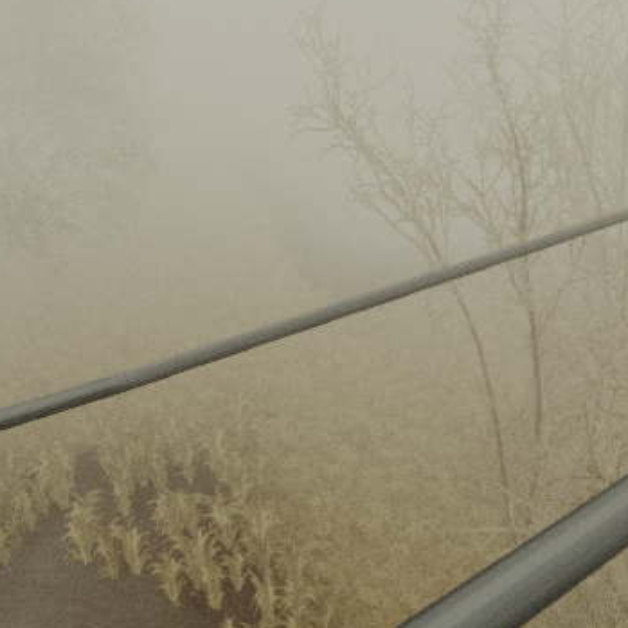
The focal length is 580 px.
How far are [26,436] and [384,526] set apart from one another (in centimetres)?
1104

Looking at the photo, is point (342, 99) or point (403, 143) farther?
point (342, 99)

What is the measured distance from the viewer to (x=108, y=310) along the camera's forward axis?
81.1ft

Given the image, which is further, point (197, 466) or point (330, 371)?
point (330, 371)

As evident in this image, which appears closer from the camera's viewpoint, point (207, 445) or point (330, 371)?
point (207, 445)

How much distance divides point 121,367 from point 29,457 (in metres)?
4.76

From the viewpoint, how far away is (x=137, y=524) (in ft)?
50.3

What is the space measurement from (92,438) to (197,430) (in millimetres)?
3238

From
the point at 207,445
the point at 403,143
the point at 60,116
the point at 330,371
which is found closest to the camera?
the point at 207,445

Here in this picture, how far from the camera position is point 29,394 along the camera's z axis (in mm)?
19460

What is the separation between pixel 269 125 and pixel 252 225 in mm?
31233

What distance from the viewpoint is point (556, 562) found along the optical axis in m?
0.91

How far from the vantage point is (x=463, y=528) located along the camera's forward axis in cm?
1493

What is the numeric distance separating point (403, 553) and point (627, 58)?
12.8m

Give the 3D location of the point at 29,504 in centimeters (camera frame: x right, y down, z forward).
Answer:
(-732, 482, 1473)

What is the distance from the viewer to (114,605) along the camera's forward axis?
13480 mm

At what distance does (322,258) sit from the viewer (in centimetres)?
2912

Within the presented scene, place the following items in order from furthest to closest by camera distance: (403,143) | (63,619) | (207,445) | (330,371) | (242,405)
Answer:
(403,143) > (330,371) > (242,405) > (207,445) > (63,619)

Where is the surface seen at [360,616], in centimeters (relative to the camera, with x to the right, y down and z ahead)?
(86, 621, 1332)

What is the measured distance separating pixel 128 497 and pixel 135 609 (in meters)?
3.26

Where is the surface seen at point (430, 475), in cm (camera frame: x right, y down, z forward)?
(294, 411, 1642)
